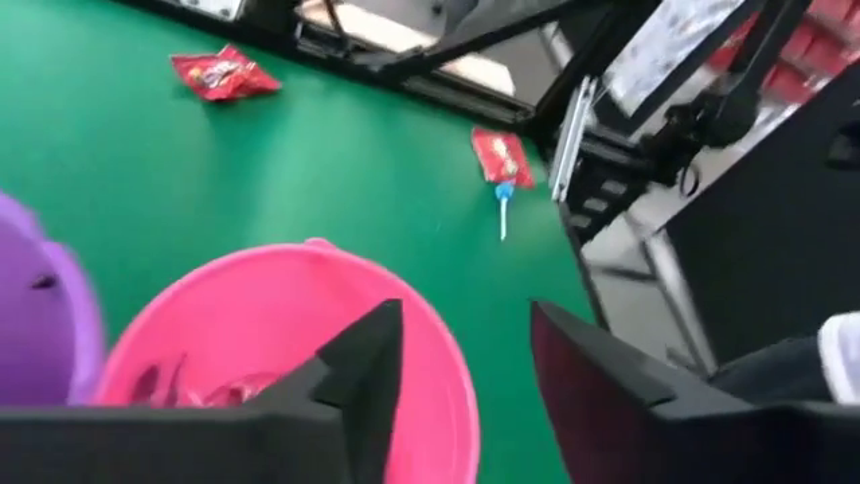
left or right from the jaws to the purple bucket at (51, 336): Left.
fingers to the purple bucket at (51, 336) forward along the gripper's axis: 62 millimeters.
